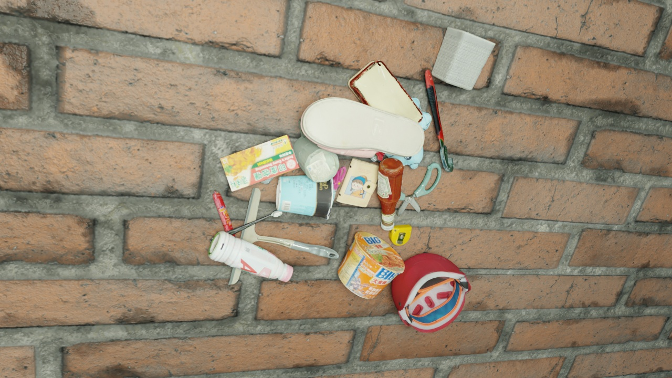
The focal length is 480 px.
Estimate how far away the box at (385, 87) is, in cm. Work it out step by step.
Opposite edges: (371, 62), (419, 122)
Physical size across the view ≈ 17.1 cm
Size in the image = √((419 - 371)² + (122 - 62)²) = 77 px
Depth = focal length × physical size / size in the image = 480 × 17.1 / 77 = 106.6 cm
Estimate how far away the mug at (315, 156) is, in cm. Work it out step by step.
Opposite edges: (293, 145), (336, 173)
Physical size across the view ≈ 11.4 cm
Size in the image = √((336 - 293)² + (173 - 145)²) = 51 px
Depth = focal length × physical size / size in the image = 480 × 11.4 / 51 = 107.3 cm
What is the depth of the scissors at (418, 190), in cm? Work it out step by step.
Opposite edges: (433, 162), (399, 214)
Physical size across the view ≈ 16.0 cm
Size in the image = √((433 - 399)² + (214 - 162)²) = 62 px
Depth = focal length × physical size / size in the image = 480 × 16.0 / 62 = 123.9 cm
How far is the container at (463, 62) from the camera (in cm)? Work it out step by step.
Opposite edges: (472, 34), (453, 85)
Physical size across the view ≈ 12.5 cm
Size in the image = √((472 - 453)² + (85 - 34)²) = 54 px
Depth = focal length × physical size / size in the image = 480 × 12.5 / 54 = 111.1 cm
